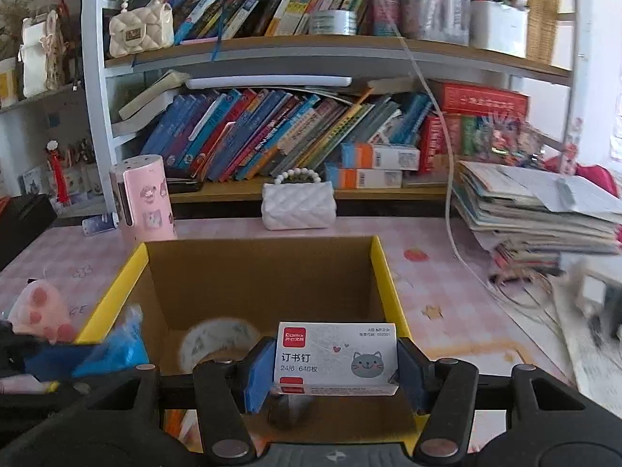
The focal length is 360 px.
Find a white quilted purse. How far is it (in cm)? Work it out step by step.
Location: (298, 201)
Endpoints: (262, 200), (334, 198)
Span in pixels = sqrt((334 - 262)**2 + (200 - 198)**2) = 72 px
Actual span ~ 12.3 cm
Depth = focal length * actual span / span in pixels = 360 * 12.3 / 72 = 61.5 cm
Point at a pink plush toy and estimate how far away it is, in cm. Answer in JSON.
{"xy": [43, 309], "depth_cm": 31.9}
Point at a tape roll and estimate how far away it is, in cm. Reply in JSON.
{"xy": [213, 337], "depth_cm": 35.1}
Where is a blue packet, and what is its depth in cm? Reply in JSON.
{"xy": [118, 349], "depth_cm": 13.9}
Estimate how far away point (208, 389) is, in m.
0.08
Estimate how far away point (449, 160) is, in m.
0.75
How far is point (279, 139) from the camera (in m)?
0.68
